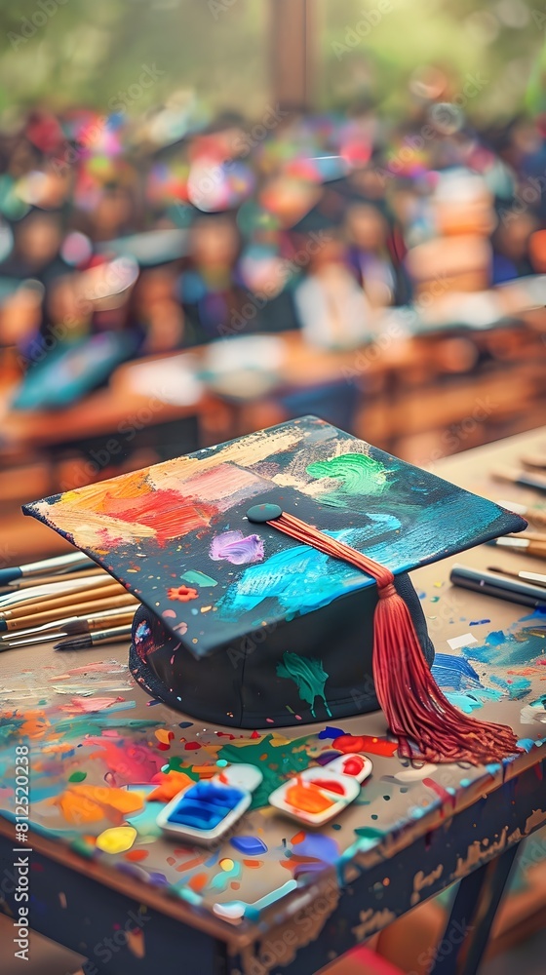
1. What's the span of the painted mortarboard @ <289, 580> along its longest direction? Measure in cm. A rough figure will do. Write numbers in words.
thirty-six centimetres
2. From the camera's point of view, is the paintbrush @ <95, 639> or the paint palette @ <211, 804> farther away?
the paintbrush
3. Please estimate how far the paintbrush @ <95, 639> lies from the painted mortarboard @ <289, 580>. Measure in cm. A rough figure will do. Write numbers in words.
twenty centimetres
